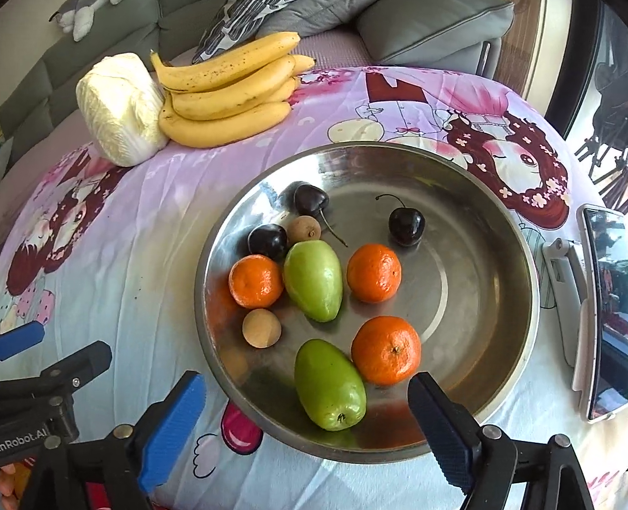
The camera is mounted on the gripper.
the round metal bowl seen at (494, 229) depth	18 cm
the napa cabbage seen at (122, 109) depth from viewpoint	24 cm
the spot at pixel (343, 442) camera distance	12 cm
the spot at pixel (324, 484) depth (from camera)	12 cm
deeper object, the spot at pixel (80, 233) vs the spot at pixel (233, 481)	the spot at pixel (80, 233)
